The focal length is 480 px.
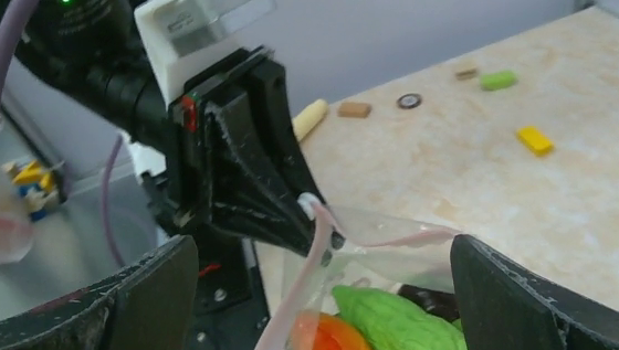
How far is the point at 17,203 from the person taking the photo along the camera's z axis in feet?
2.500

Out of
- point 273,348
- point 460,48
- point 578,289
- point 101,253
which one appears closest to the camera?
point 273,348

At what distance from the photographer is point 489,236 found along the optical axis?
0.543 meters

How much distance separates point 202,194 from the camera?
28.8cm

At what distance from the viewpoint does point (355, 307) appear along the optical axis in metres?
0.309

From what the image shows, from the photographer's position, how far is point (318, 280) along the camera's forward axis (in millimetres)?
283

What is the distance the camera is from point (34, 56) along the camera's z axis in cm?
27.6

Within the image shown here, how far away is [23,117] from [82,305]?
0.822 meters

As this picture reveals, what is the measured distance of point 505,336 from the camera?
0.100 metres

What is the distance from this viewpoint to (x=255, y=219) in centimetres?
29.6

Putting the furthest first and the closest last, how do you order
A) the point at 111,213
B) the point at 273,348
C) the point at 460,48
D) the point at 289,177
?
the point at 460,48 > the point at 111,213 > the point at 289,177 > the point at 273,348

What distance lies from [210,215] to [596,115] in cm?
58.1

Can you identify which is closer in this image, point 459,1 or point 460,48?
point 459,1

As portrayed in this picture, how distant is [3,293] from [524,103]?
807mm

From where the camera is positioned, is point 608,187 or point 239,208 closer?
point 239,208

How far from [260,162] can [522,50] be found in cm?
69.3

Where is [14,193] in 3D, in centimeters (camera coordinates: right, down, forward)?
(-45.3, 2.9, 75.9)

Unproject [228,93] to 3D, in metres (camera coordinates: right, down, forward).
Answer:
(-0.041, -0.042, 0.247)

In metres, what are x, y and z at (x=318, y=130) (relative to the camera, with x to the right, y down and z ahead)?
(0.017, -0.072, 0.787)

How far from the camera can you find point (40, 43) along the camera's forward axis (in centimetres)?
26.1

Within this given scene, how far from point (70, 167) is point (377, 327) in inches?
29.55

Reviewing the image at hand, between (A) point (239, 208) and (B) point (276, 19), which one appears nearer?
(A) point (239, 208)

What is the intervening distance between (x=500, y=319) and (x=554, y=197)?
518 mm
